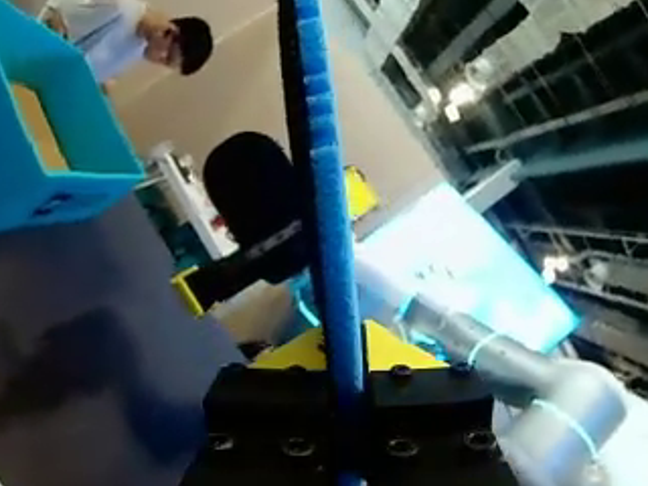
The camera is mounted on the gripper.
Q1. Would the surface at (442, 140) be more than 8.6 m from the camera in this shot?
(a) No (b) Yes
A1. (a)

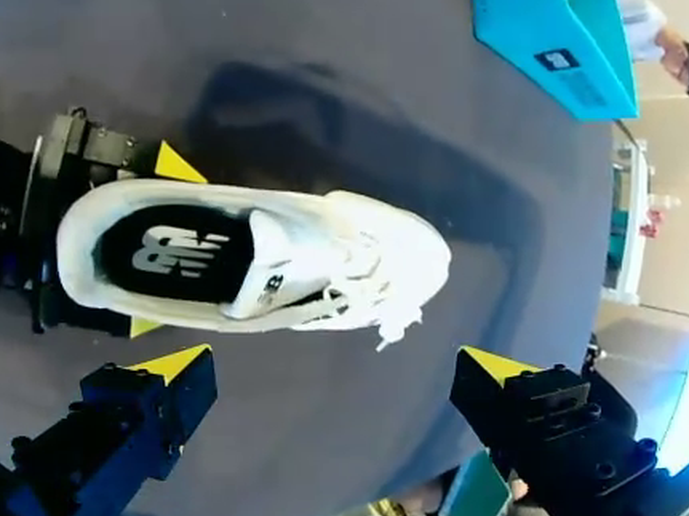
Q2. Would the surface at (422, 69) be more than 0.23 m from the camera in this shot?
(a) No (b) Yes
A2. (b)

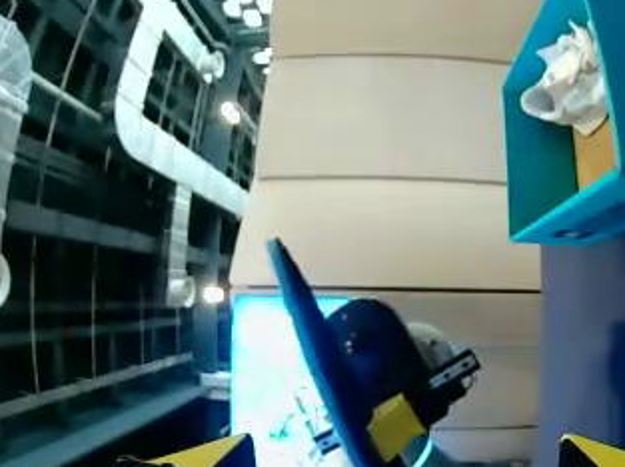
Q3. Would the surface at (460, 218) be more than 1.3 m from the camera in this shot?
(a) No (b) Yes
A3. (b)

